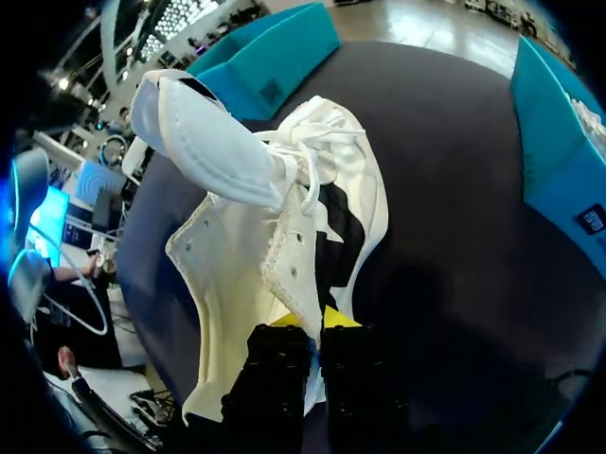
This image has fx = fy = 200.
pixel (354, 299) camera depth = 7.7 in.
lens-to-pixel (390, 253) distance = 7.6 in.
measured depth of pixel (343, 96) = 10.6 in.
measured depth of pixel (259, 115) = 11.9 in.
est. distance pixel (259, 115) to pixel (354, 299) = 13.0 in.
pixel (167, 323) distance from viewpoint = 11.6 in.
pixel (343, 96) → pixel (360, 80) length = 2.1 in.
3D distance between pixel (167, 323) and pixel (390, 253) = 17.0 in.
